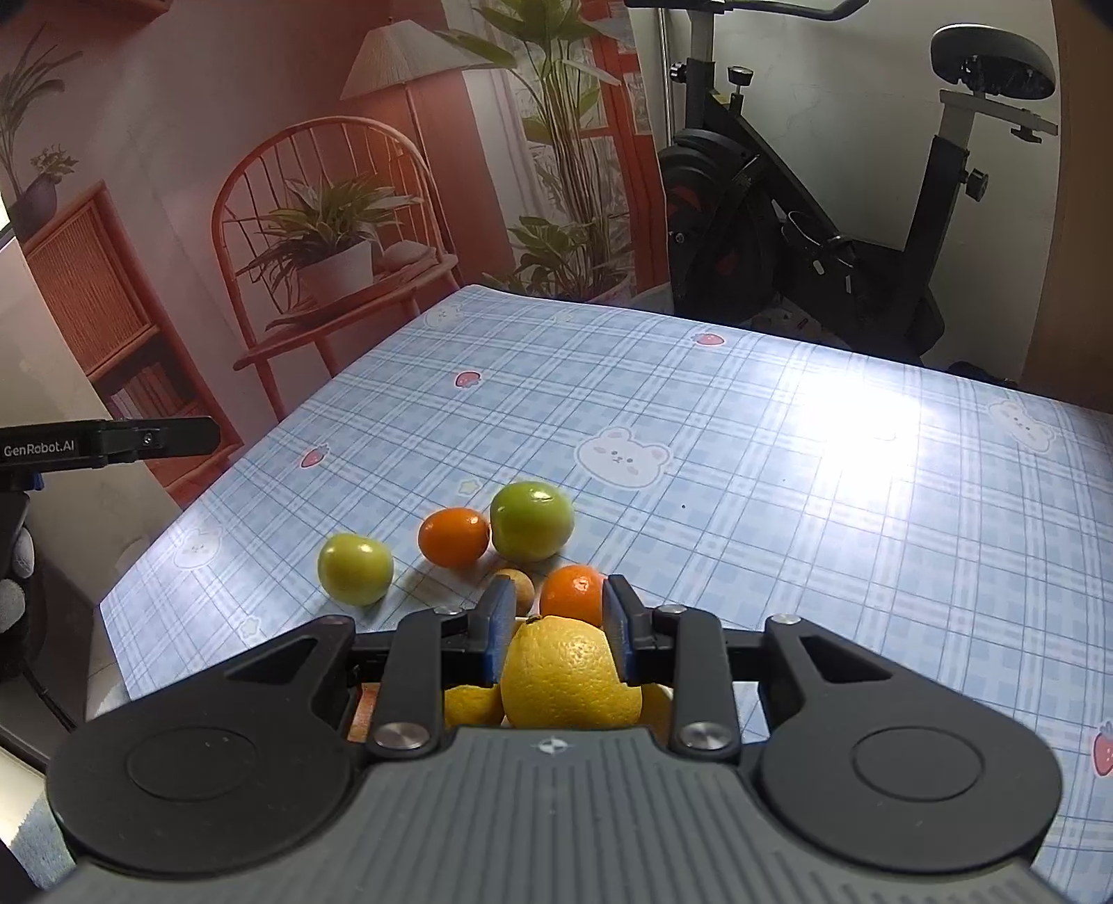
- Hey, how wide's the green fruit near (531,513)?
1) 47 mm
2) 32 mm
3) 21 mm
4) 69 mm
- 1)
- What's the distance to the green fruit near (531,513) from the camera position?
1) 1141 mm
2) 285 mm
3) 571 mm
- 2)
